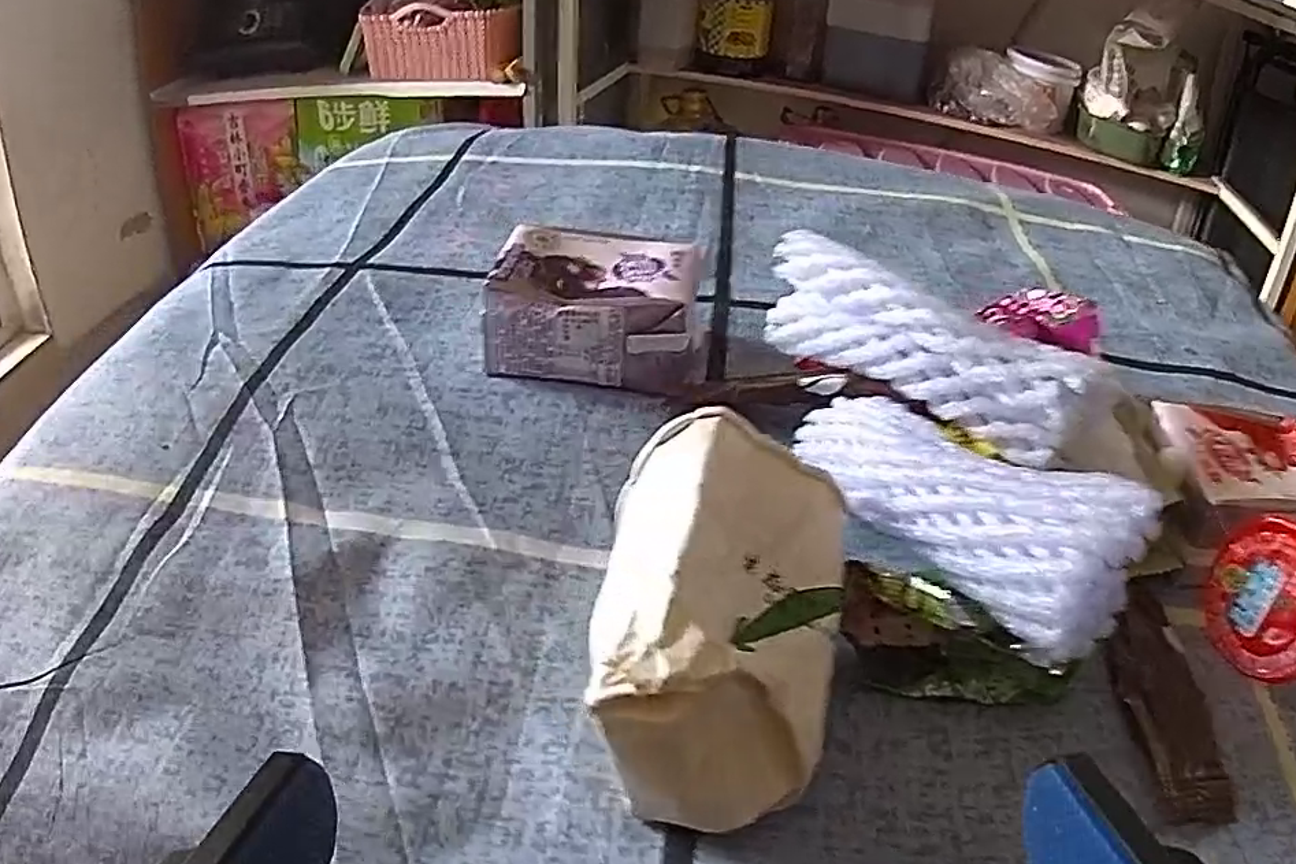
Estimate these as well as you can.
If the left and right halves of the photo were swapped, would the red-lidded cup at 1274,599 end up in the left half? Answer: yes
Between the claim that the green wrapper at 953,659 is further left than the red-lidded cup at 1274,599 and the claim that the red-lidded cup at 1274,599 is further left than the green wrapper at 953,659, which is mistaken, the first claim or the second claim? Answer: the second claim
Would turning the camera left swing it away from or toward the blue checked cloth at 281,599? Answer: toward
